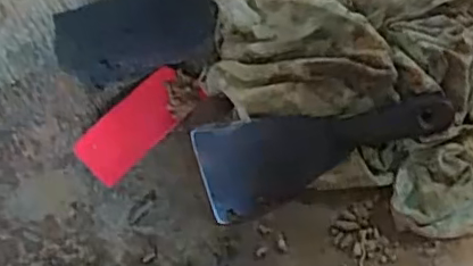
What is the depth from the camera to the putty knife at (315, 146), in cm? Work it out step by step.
Edges: (201, 179), (451, 104)
True size parallel to the image plane ≈ 19.6 cm
Size in the image = √((451 − 201)² + (179 − 104)²) = 261 px
Focal length ≈ 670 px
Depth = focal length × true size / size in the image = 670 × 19.6 / 261 = 50.3 cm
